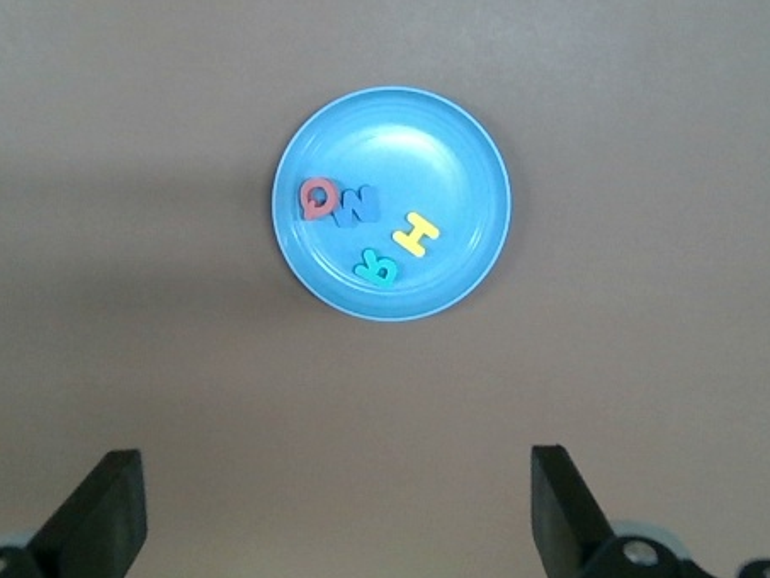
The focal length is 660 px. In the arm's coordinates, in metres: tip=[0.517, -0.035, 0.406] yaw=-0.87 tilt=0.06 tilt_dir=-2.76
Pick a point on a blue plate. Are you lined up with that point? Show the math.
Blue plate: at (391, 189)
Spot straight below the gripper: (374, 204)
Offset right in the picture ≈ 0.015 m
Offset up in the picture ≈ 0.011 m
Picture right, in the arm's axes = (cos(yaw), sin(yaw)) = (cos(-0.87), sin(-0.87)) = (0.645, -0.764)
Picture up, in the arm's axes = (-sin(yaw), cos(yaw)) = (0.764, 0.645)
Move = offset right × picture right + offset up × picture up = 0.015 × (0.645, -0.764) + 0.011 × (0.764, 0.645) = (0.018, -0.004) m
New position = tip + move = (0.517, -0.035) + (0.018, -0.004) = (0.535, -0.039) m
Distance to move = √(0.018² + (-0.004)²) = 0.018 m
Lined up (within 0.02 m)? 0.018 < 0.02, so yes
